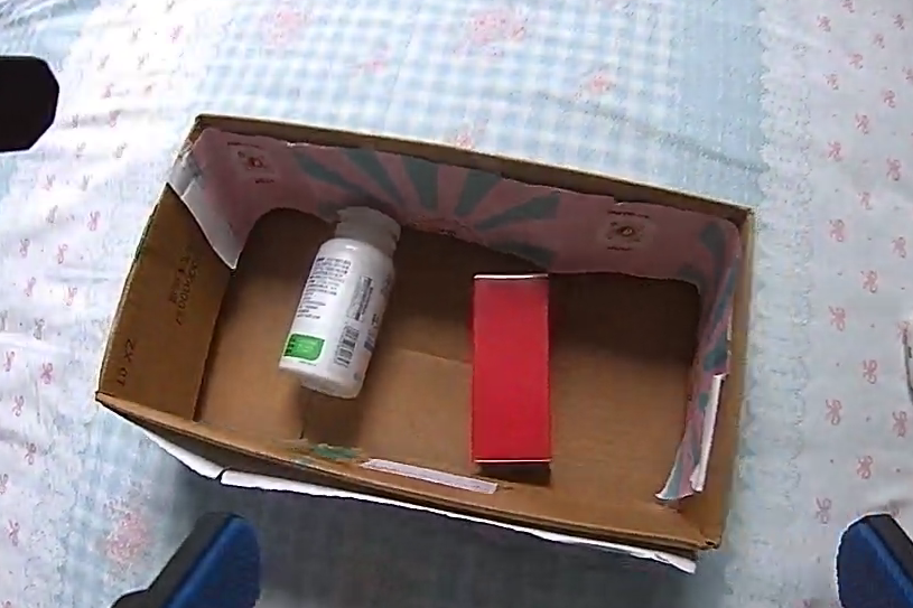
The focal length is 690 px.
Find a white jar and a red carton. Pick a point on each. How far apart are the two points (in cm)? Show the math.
White jar: pixel (339, 310), depth ~ 36.6 cm
Red carton: pixel (508, 421), depth ~ 35.5 cm
Offset across the image ~ 11.0 cm
Depth offset = 36.6 - 35.5 = 1.1 cm
Distance = sqrt(offset across the image**2 + depth offset**2) = sqrt(11.0**2 + 1.1**2) = 11.1 cm
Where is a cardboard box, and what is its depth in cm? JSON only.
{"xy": [644, 355], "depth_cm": 40.2}
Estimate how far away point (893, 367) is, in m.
0.400
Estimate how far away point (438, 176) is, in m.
0.354
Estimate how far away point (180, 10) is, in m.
0.495
